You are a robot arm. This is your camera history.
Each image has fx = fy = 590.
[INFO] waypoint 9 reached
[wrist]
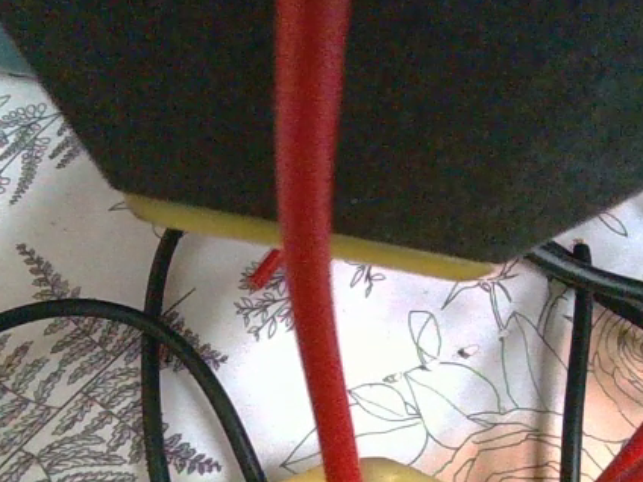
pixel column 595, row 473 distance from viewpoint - 9.9 centimetres
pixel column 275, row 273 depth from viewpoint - 11.8 centimetres
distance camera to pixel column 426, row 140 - 4.3 centimetres
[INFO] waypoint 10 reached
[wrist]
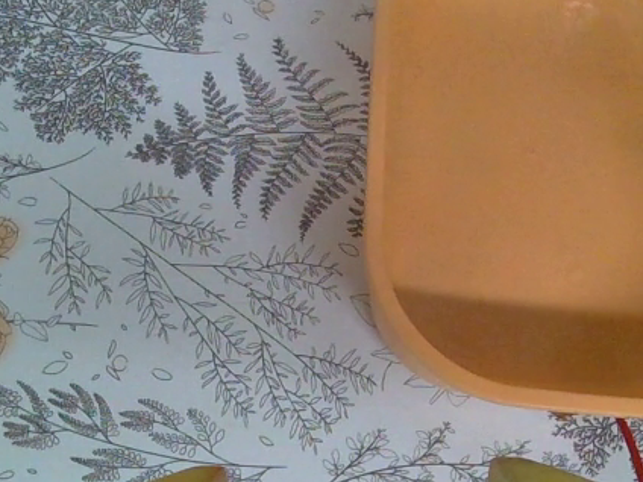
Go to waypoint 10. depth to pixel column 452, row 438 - 22.3 centimetres
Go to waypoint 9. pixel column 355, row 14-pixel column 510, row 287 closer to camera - pixel column 355, row 14
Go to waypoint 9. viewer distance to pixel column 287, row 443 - 10.2 centimetres
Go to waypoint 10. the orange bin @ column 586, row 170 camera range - 26.7 centimetres
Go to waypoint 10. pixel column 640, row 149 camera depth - 27.3 centimetres
